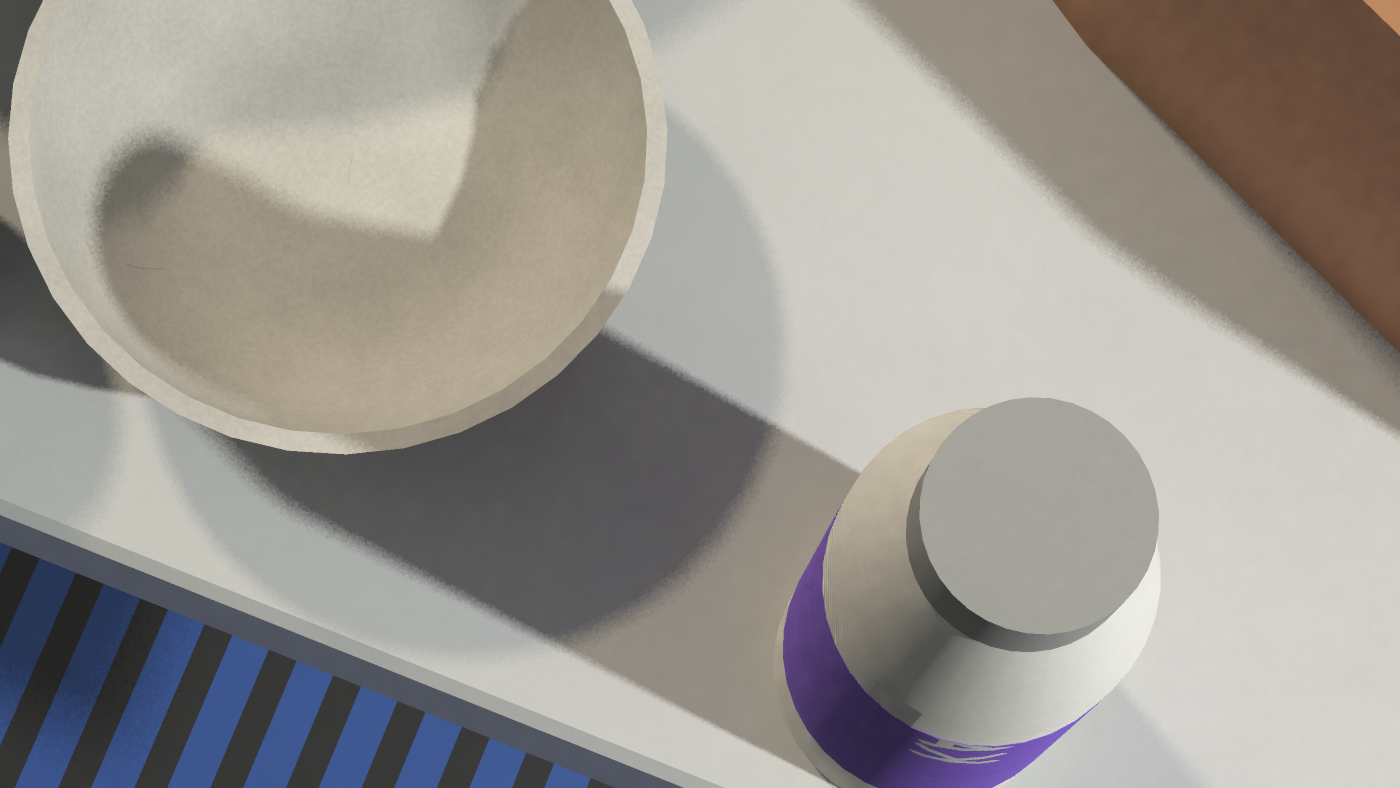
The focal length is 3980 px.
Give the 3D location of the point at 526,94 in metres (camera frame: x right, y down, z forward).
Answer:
(-0.027, -0.046, 0.612)

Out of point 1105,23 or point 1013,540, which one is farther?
point 1105,23

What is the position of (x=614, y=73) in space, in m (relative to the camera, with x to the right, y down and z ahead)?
(-0.013, -0.048, 0.599)

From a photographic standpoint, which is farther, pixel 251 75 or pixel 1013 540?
pixel 251 75

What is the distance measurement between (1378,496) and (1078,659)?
0.12 m

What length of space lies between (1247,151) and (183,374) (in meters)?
0.17

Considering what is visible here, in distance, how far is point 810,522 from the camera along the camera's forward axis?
60.7cm

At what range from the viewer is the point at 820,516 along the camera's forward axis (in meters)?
0.61

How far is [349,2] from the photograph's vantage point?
24.21 inches

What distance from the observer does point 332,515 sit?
602 millimetres

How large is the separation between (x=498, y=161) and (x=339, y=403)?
4.8 cm

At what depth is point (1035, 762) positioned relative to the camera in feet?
1.97

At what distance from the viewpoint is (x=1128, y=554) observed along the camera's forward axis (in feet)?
1.62

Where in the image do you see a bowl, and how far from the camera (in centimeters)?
(338, 201), 60.9 centimeters

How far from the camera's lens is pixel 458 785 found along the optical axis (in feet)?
5.06

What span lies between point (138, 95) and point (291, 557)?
0.07 m

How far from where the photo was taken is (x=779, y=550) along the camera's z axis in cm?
60.6
